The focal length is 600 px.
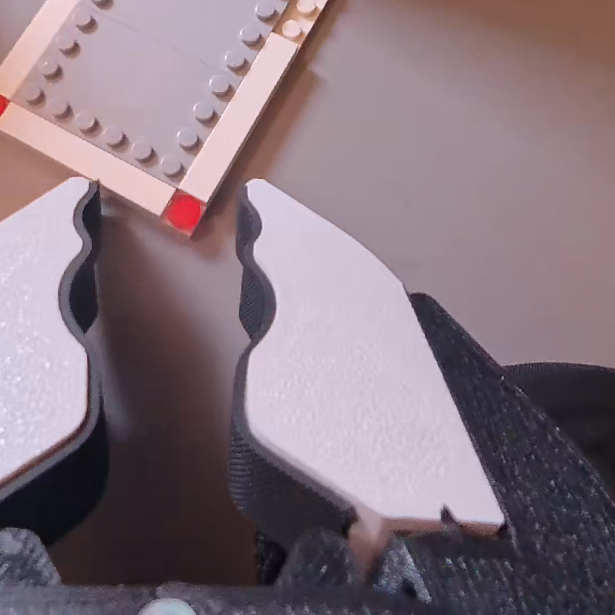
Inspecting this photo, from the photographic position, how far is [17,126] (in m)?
0.133

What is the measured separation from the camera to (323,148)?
5.96 inches

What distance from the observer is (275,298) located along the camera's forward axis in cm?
9.5

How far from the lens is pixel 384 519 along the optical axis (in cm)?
7.0

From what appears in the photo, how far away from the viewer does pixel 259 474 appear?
0.247 feet

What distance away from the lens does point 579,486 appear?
3.08 inches

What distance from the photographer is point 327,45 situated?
15.5 cm

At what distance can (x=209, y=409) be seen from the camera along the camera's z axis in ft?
0.454

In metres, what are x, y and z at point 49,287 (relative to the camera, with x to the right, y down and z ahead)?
(-0.041, -0.003, 0.088)

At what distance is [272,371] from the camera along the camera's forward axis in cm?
8.3
